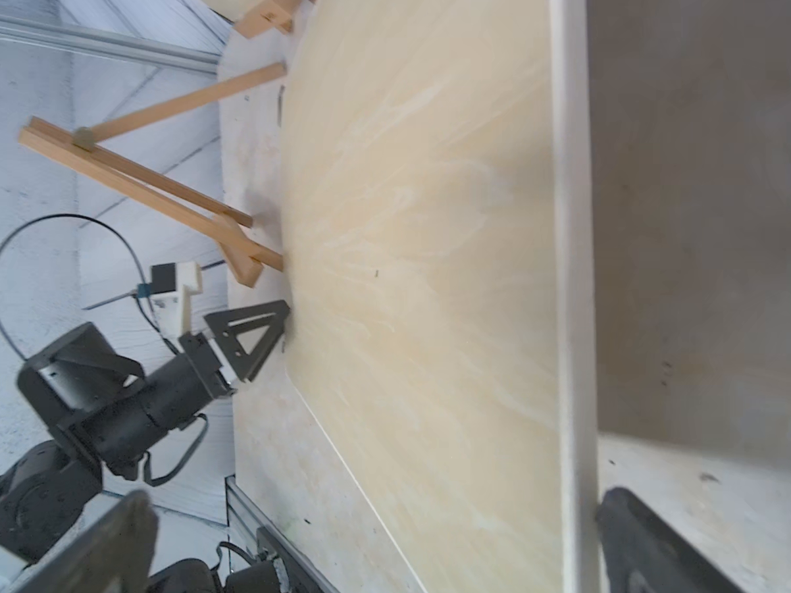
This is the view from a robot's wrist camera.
From the wrist camera, does the small wooden easel at (76,151) show up left or right of the gripper?
(1) left (2) right
-> 1
What is the forward (approach-axis) distance from the jaw tips to the small wooden easel at (76,151)?
(1) 71 millimetres (2) 335 millimetres (3) 33 millimetres (4) 154 millimetres
-> 2
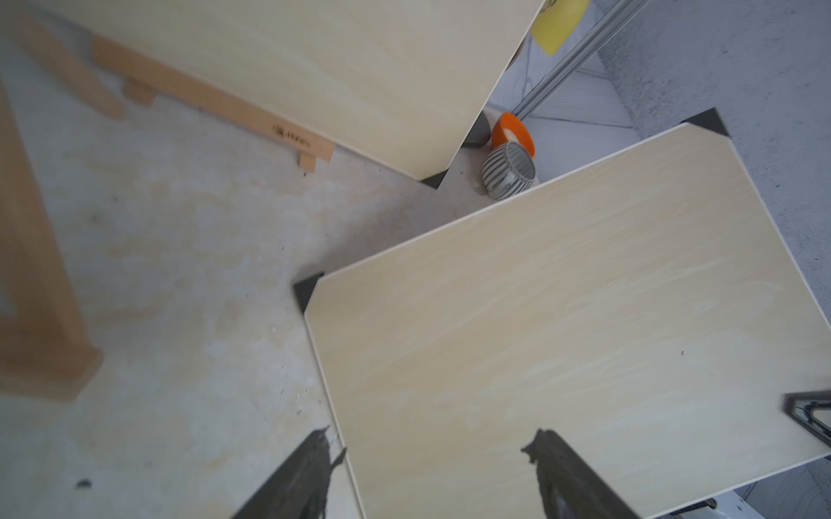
From the wrist camera, does the board at (610,312) show up left or right of the gripper?
(1) left (2) right
-> 2
What is the forward (approach-axis) distance from the jaw tips to the board at (610,312)?
(1) 135 millimetres (2) 272 millimetres
-> 1
